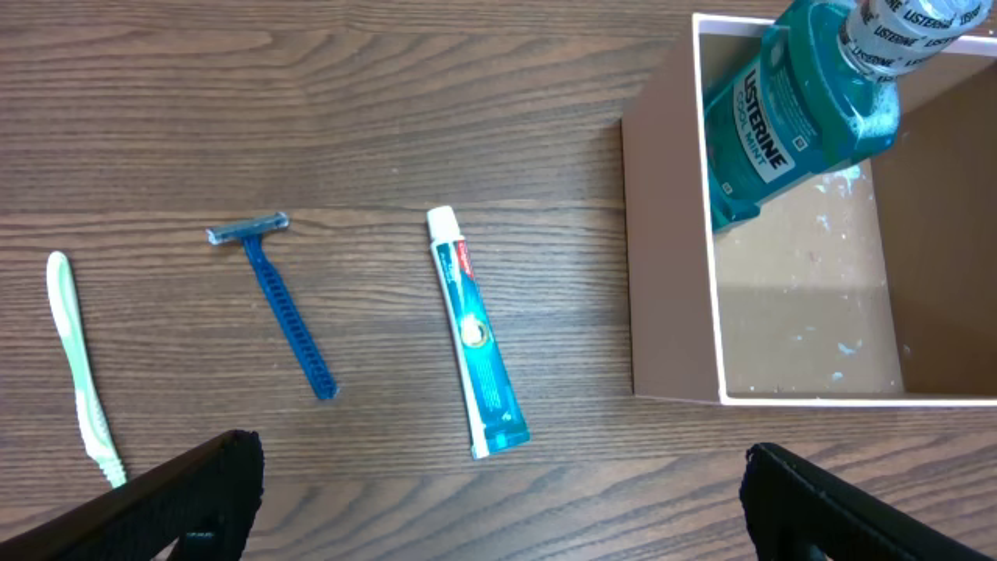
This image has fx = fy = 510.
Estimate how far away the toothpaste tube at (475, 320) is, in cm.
29.1
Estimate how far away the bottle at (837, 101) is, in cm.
22.9
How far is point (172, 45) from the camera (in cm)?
31.6
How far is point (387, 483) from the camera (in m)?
0.281
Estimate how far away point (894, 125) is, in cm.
20.5
